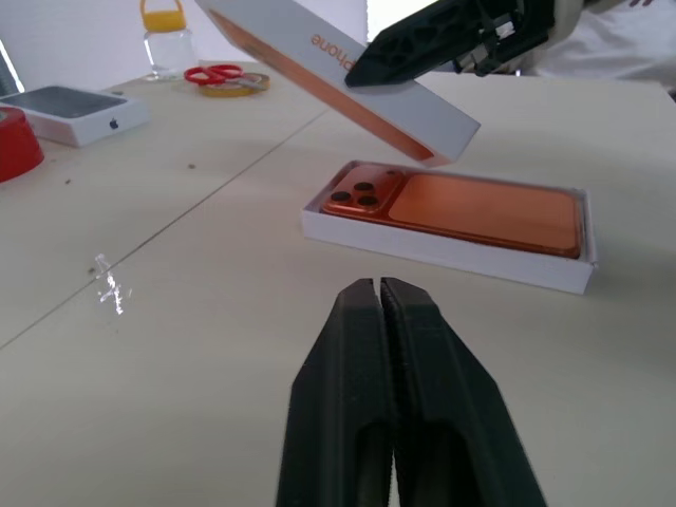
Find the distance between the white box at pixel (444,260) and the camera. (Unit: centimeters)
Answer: approx. 25.2 cm
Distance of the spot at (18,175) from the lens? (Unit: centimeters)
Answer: approx. 40.0 cm
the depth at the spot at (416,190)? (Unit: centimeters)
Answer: approx. 28.8 cm
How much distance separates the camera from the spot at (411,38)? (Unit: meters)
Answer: approx. 0.229 m
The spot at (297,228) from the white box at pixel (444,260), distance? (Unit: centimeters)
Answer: approx. 10.6 cm
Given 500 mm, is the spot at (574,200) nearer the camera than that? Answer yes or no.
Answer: yes
